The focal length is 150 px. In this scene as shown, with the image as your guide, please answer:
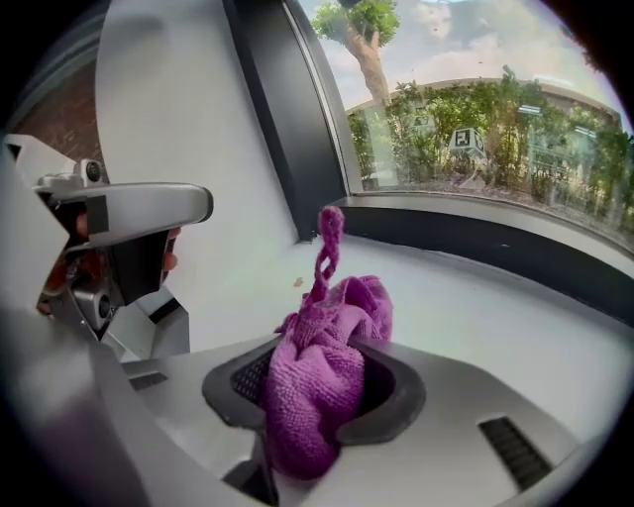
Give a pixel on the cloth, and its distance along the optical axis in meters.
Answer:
(322, 381), 0.058 meters

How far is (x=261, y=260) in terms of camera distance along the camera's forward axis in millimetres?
267

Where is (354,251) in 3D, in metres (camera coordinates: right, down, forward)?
(0.054, -0.011, 0.222)

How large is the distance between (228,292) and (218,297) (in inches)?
0.80

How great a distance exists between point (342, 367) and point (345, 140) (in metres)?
0.349

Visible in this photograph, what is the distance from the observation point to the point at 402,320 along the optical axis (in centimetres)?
11.7

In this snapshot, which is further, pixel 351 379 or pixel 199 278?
pixel 199 278

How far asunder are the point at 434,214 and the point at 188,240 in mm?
327

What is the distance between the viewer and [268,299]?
192 millimetres

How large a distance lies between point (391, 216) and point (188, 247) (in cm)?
29.5

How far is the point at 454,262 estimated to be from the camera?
13.8 centimetres

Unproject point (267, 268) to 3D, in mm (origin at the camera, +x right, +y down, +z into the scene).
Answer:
(-89, 19, 256)

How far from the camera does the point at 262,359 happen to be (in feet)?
0.231

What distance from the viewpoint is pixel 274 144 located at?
199mm

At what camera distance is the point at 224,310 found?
19.5 centimetres

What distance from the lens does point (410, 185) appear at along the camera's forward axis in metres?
0.221

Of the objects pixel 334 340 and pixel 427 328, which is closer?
pixel 334 340

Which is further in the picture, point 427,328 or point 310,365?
point 427,328
